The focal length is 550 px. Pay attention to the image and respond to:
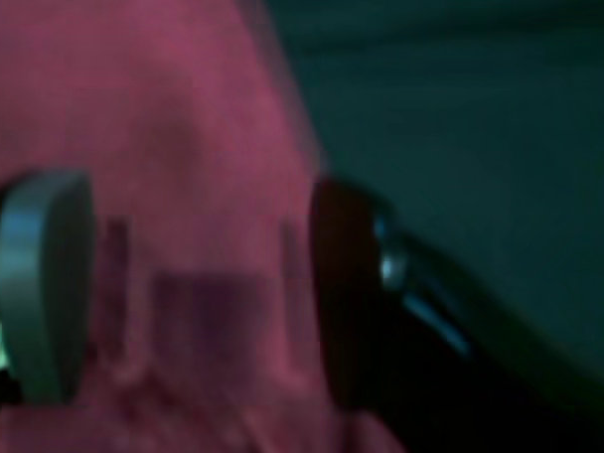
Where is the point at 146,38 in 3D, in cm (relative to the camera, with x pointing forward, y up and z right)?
(17.2, 6.1, -5.0)

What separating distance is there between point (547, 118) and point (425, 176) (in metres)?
0.050

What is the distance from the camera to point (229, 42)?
0.181 meters

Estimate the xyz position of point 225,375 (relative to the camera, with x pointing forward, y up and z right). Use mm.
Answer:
(182, -51, -26)

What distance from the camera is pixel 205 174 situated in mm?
180

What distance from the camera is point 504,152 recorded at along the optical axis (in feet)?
0.696

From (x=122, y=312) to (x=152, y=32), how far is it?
0.092 meters

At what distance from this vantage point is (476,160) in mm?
209

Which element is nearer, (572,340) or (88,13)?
(88,13)

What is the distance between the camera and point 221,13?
0.179m

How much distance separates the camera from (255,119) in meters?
0.184

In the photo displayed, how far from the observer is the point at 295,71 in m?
0.188

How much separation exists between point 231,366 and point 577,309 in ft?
0.429

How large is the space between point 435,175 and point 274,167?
58mm

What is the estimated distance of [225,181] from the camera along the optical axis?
182 millimetres

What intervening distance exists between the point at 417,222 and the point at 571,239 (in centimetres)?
6.0

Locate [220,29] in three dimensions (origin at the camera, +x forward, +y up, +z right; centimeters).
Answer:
(18.0, 6.4, -2.7)

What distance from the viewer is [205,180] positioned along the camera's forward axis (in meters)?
0.180
